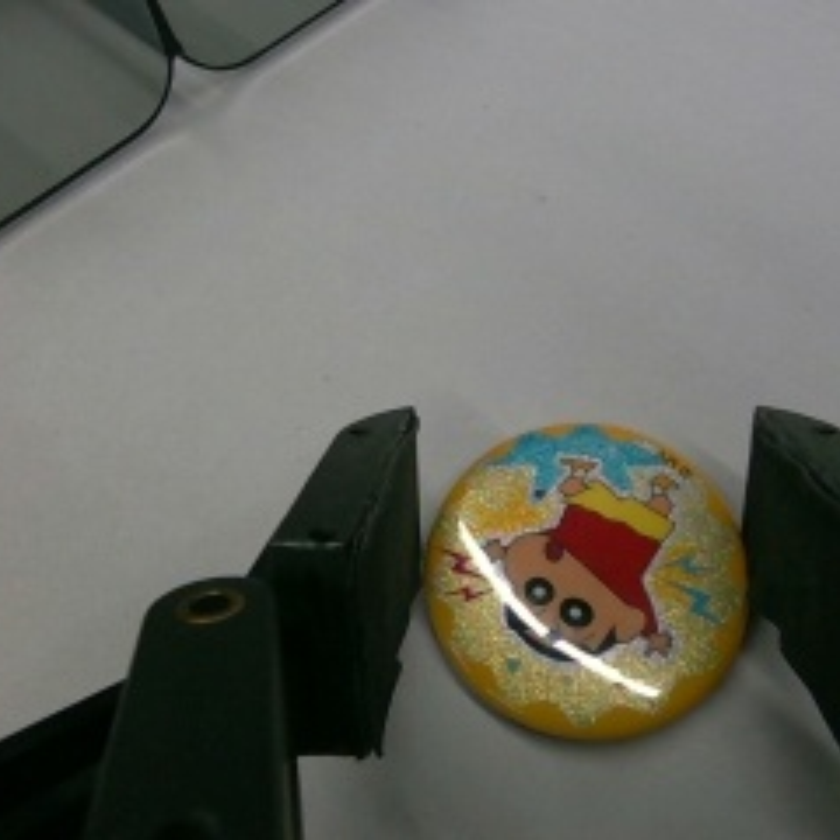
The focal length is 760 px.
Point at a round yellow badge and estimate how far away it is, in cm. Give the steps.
Location: (586, 575)
Edge pixels: (428, 581), (743, 581)
Size in the image = 743 − 428 = 315 px
Physical size ≈ 4.2 cm
Distance from the camera = focal length × physical size / size in the image = 760 × 4.2 / 315 = 10.1 cm
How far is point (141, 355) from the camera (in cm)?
12.5
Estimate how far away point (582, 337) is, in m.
0.13
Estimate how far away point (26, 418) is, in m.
0.12
